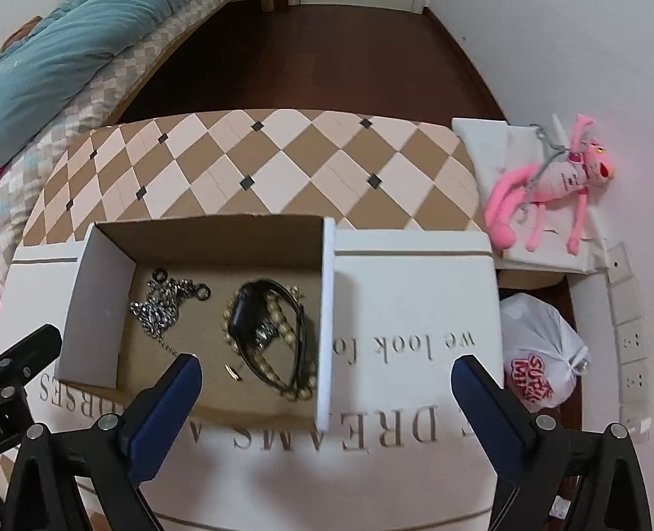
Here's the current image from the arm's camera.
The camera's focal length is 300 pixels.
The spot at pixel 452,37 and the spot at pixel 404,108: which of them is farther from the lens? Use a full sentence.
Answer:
Of the spot at pixel 452,37 and the spot at pixel 404,108, the more distant from the viewpoint is the spot at pixel 452,37.
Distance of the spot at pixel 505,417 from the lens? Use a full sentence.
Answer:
The distance between the lens and the spot at pixel 505,417 is 6.7 centimeters.
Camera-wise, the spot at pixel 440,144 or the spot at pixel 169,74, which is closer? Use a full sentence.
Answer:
Of the spot at pixel 440,144 and the spot at pixel 169,74, the camera is closer to the spot at pixel 440,144.
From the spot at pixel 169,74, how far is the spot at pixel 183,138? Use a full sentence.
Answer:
The distance of the spot at pixel 169,74 from the spot at pixel 183,138 is about 129.0 centimeters.
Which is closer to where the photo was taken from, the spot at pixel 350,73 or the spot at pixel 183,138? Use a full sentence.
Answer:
In the depth comparison of the spot at pixel 350,73 and the spot at pixel 183,138, the closer one is the spot at pixel 183,138.
